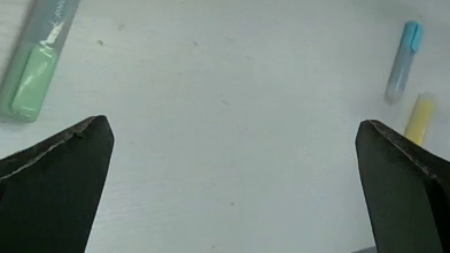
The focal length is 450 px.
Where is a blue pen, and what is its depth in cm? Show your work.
Location: (411, 38)
Edge pixels: (391, 103), (416, 22)
Span in the image = sqrt((416 - 391)^2 + (103 - 22)^2) = 85 px
True span: about 11.6 cm
Distance = focal length * true span / span in the image = 450 * 11.6 / 85 = 61.4 cm
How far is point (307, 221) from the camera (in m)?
0.453
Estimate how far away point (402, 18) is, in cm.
59.9
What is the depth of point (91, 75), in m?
0.305
